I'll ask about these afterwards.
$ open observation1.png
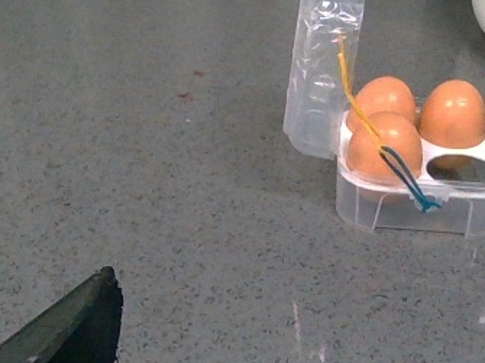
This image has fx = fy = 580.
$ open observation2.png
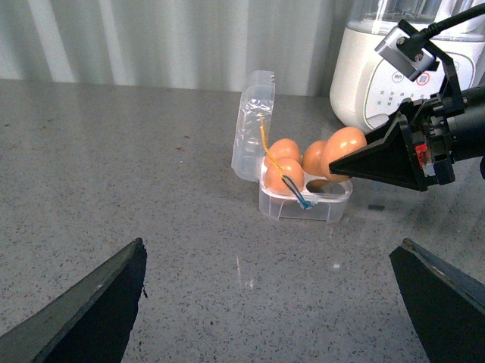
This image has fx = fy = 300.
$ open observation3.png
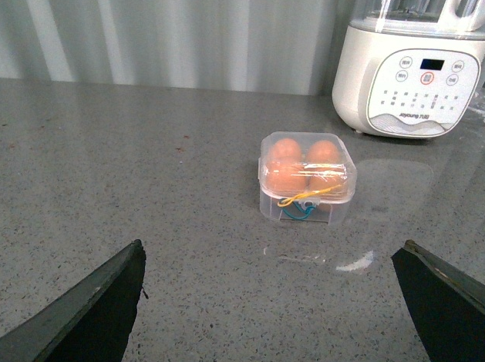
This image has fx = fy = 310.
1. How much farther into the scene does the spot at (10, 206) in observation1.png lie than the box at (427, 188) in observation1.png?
50 mm
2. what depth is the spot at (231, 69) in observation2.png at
729 mm
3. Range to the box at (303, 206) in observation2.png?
302 mm
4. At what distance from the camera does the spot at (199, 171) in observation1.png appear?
380 mm
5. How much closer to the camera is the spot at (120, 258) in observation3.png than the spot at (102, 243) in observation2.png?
203 mm
